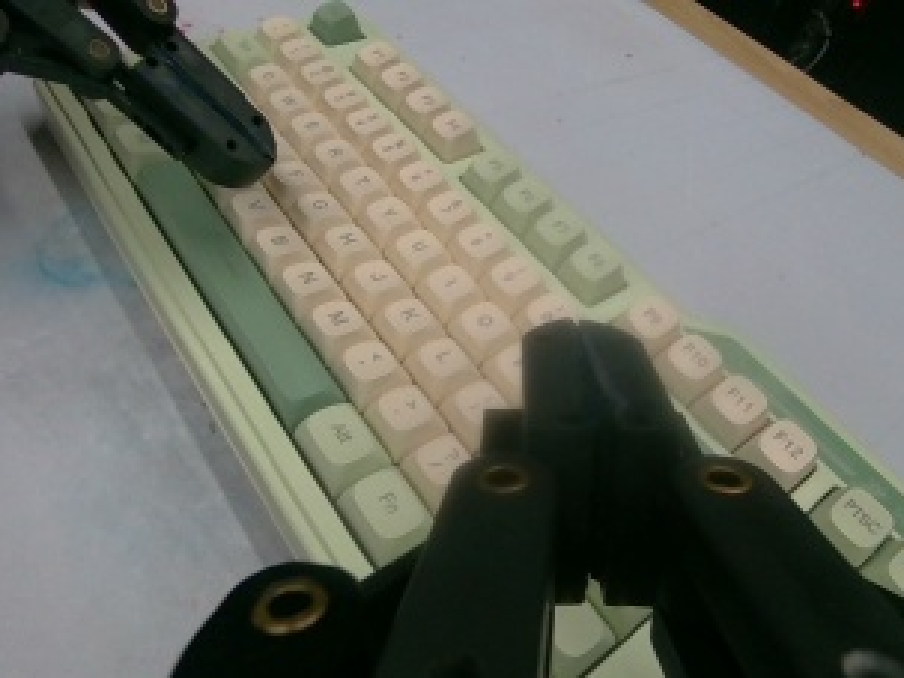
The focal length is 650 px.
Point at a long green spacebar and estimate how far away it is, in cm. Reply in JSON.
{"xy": [293, 380], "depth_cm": 17.9}
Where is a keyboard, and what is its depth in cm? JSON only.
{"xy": [350, 282], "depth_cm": 20.7}
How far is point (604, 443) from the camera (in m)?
0.082
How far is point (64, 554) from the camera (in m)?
0.165
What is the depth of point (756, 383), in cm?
20.7
